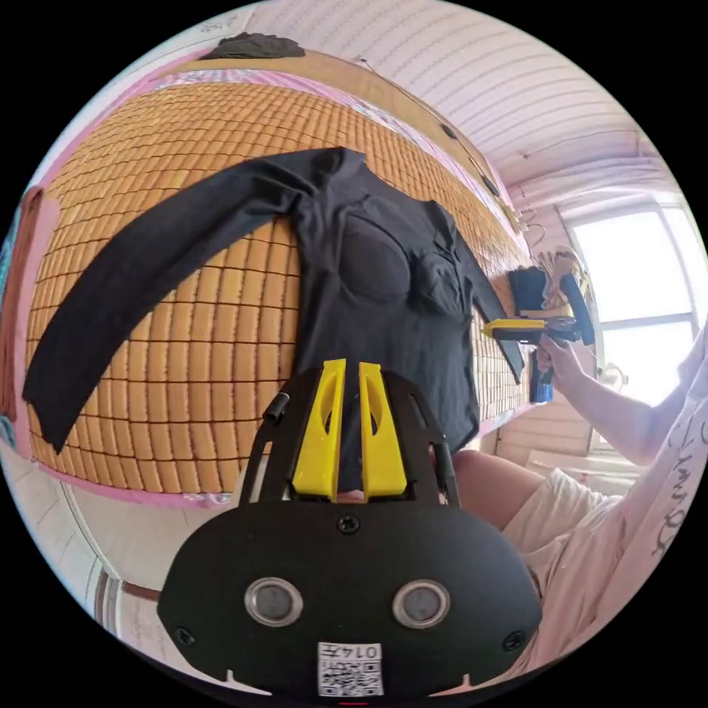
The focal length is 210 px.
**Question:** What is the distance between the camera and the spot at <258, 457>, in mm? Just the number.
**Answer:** 68

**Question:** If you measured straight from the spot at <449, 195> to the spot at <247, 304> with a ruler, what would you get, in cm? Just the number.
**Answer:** 66.6

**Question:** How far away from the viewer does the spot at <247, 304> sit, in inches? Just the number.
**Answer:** 8.2

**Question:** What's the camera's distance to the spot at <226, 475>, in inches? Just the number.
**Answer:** 7.3

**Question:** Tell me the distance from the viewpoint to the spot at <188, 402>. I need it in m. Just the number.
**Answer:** 0.173

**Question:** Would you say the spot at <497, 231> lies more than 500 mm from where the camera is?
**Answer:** yep

